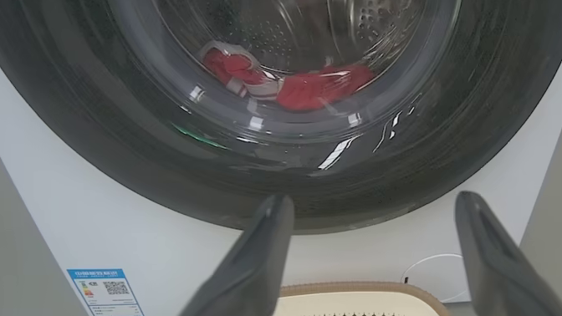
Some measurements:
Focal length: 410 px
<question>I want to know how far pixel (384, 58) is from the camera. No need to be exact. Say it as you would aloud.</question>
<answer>Forty-one centimetres</answer>
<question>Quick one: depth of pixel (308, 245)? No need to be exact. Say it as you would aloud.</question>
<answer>Fifty-two centimetres</answer>
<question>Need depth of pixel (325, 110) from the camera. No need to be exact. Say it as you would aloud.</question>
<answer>Forty-six centimetres</answer>
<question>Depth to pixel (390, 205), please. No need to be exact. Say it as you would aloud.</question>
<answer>Forty-one centimetres</answer>
